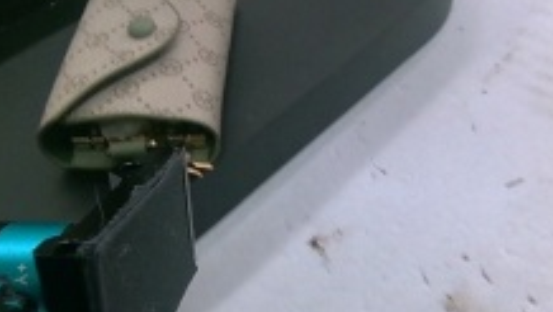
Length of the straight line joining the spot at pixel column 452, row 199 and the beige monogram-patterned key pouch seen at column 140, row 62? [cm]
12.6 centimetres
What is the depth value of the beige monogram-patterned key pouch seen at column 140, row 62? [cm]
20.9 centimetres
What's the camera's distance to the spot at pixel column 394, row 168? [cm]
21.0 centimetres
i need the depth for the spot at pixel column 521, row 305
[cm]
17.1 centimetres
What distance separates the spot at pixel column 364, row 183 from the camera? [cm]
20.6 centimetres
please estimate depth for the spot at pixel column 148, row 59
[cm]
21.1 centimetres
